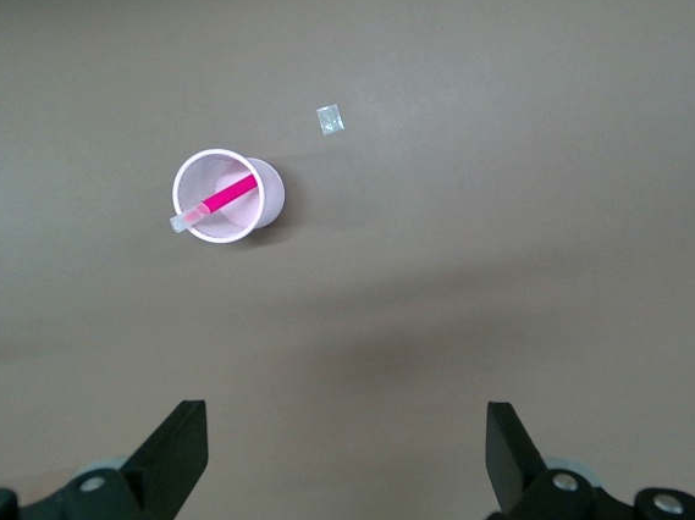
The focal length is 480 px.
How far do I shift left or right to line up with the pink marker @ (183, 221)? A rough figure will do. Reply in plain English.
Compared with the fingertips, the pink marker @ (183, 221) sits off to the side by 7 in left.
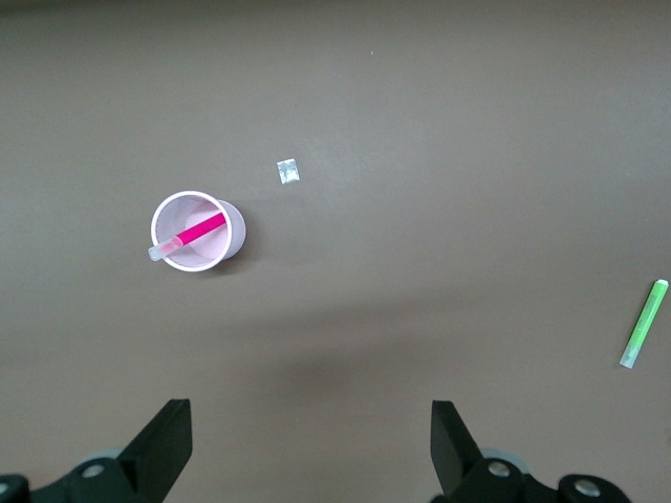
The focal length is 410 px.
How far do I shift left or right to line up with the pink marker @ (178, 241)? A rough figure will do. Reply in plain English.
Compared with the fingertips, the pink marker @ (178, 241) sits off to the side by 7 in left.
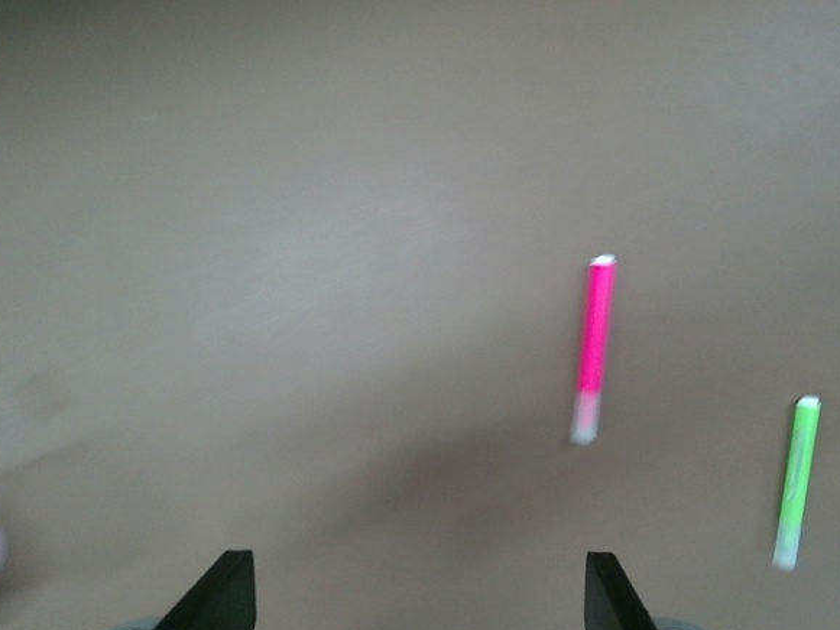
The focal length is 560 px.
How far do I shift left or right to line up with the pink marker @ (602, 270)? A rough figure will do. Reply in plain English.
Compared with the fingertips, the pink marker @ (602, 270) sits off to the side by 4 in right.
